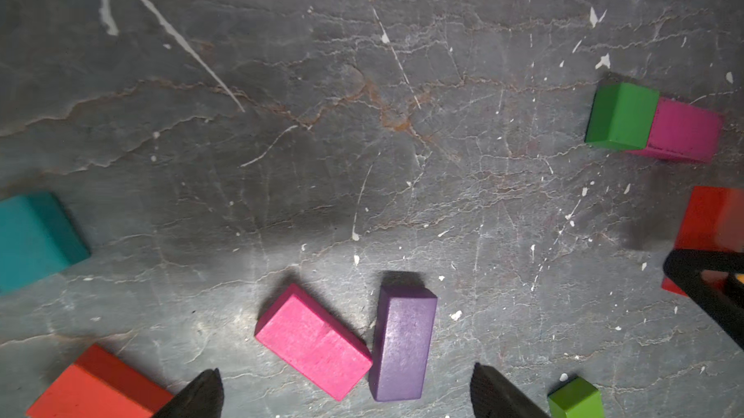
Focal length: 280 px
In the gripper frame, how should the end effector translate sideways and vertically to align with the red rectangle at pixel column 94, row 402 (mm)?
114 mm to the left; 32 mm down
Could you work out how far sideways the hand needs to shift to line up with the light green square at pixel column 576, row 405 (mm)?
160 mm to the right
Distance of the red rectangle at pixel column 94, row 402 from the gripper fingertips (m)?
Approximately 0.119 m
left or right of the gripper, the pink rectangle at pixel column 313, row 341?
Left
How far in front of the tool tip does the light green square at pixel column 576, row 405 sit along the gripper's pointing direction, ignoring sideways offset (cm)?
Approximately 5.9 cm
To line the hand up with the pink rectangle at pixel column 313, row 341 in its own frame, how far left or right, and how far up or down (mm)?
18 mm to the left; 23 mm down
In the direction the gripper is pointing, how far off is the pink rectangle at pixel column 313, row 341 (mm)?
Approximately 41 mm
